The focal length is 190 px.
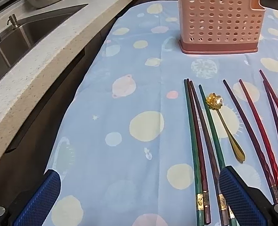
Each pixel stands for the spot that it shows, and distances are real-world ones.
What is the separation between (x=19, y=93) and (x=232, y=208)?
337 mm

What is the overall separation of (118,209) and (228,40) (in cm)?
37.3

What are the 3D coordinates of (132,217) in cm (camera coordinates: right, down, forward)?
(-0.7, 12.0, 20.3)

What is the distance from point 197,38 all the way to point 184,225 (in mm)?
337

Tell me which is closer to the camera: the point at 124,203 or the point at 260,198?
the point at 260,198

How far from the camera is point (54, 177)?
3.93 inches

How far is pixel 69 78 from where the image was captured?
16.11 inches

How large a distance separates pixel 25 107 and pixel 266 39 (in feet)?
1.884

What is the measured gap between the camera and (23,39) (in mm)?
687

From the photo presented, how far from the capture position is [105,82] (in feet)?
1.207

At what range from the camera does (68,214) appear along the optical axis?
21.1cm

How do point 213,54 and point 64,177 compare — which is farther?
point 213,54

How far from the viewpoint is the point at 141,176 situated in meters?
0.236

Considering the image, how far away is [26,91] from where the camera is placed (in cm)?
29.8

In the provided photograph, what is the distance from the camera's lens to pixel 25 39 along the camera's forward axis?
70.0 cm

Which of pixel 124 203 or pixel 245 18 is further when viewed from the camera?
pixel 245 18

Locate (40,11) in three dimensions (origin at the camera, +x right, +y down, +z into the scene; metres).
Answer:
(-0.427, -0.438, 0.686)

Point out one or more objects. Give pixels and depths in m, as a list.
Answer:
- gold spoon (224, 122): 0.269 m
- pink perforated utensil holder (220, 25): 0.335 m
